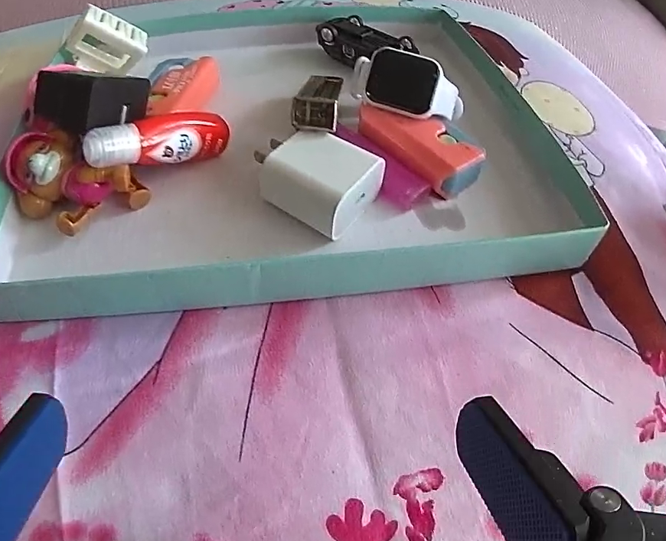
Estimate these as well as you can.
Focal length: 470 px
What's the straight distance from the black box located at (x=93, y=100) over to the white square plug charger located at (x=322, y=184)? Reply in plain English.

Roughly 11.4cm.

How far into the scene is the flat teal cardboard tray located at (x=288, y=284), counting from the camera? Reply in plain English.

It's about 18.1cm away.

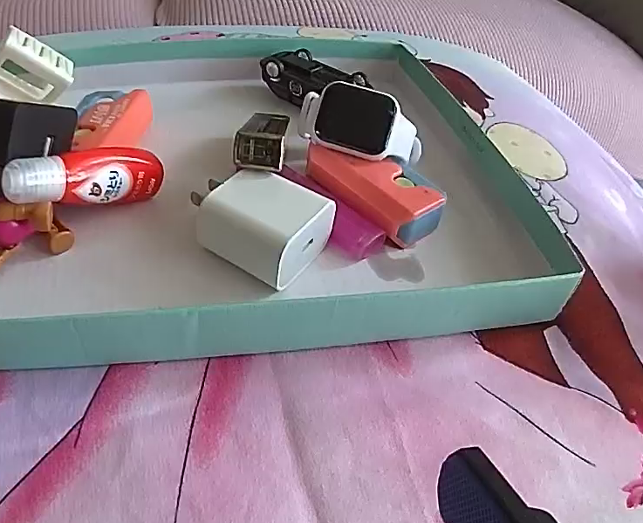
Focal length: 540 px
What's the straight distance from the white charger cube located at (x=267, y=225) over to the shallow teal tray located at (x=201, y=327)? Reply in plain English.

Roughly 4.9cm.

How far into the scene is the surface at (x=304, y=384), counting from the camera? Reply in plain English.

It's about 19.0cm away.

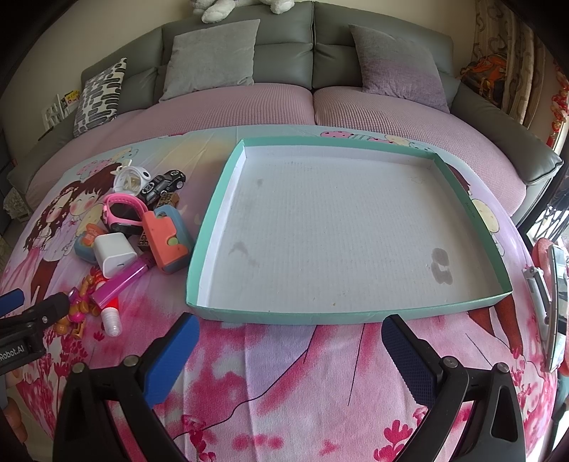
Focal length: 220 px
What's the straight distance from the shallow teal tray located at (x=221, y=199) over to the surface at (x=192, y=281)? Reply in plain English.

Roughly 9.5cm.

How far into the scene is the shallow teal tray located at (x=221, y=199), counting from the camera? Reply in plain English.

It's about 21.0cm away.

